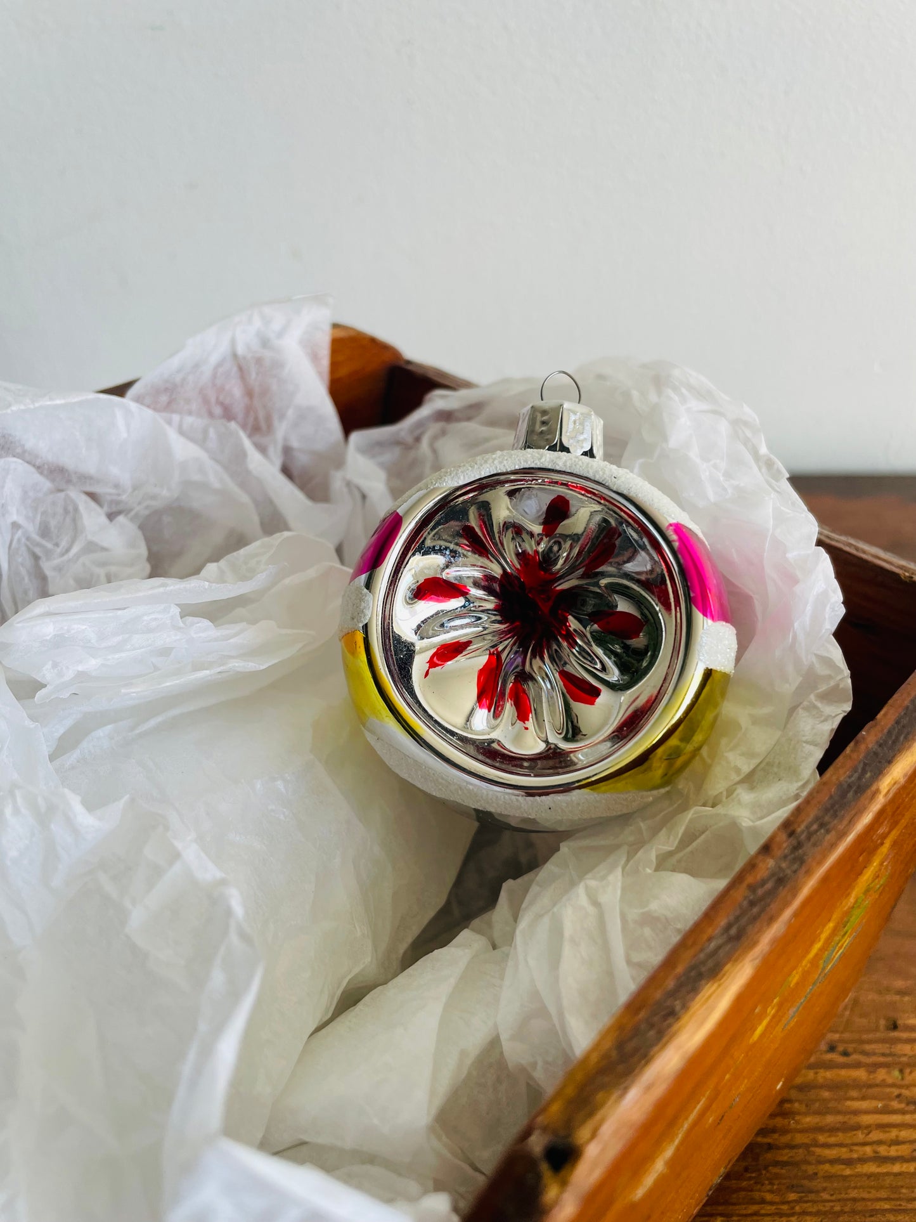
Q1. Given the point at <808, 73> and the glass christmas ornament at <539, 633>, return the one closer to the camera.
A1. The glass christmas ornament at <539, 633>

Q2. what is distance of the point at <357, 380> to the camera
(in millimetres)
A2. 313 millimetres

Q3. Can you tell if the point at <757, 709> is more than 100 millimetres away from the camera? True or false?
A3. True

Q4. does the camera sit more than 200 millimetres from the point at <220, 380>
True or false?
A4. True

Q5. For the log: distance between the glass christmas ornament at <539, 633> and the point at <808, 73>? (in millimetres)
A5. 153 millimetres

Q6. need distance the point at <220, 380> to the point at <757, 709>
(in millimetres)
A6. 134 millimetres

